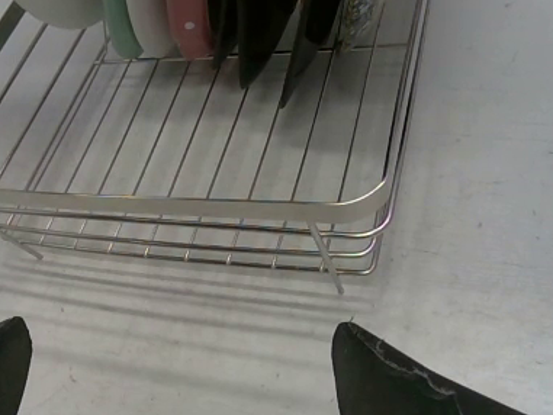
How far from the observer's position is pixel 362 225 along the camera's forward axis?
1.232ft

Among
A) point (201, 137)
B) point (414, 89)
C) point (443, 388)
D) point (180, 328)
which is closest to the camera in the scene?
point (443, 388)

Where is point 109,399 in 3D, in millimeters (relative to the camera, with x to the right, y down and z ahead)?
(-105, 121, 338)

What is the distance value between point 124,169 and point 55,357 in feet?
0.542

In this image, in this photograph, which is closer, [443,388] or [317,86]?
[443,388]

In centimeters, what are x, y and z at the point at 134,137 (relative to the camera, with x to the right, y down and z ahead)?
(-12.1, -5.9, 48.0)

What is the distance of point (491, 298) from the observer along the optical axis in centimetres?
32.9

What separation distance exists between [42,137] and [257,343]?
0.306 m

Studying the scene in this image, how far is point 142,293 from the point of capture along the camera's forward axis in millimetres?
382

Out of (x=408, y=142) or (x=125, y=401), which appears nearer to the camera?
(x=125, y=401)

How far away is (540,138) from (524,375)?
16.2 centimetres

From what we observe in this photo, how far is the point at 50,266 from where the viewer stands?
41.7 centimetres

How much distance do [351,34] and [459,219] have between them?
13.1cm

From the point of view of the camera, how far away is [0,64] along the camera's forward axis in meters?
0.609

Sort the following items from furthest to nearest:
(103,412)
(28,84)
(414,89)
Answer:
(28,84), (414,89), (103,412)

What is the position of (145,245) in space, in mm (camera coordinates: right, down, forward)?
(-95, 28, 407)

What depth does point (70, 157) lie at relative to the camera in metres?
0.485

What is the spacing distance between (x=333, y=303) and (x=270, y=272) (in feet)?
0.157

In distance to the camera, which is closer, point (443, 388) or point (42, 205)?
point (443, 388)

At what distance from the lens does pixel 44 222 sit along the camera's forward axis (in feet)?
1.452

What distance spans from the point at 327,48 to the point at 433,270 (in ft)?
0.713

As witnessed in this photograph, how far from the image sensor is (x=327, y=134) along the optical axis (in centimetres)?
43.0

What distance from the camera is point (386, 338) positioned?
1.071 feet
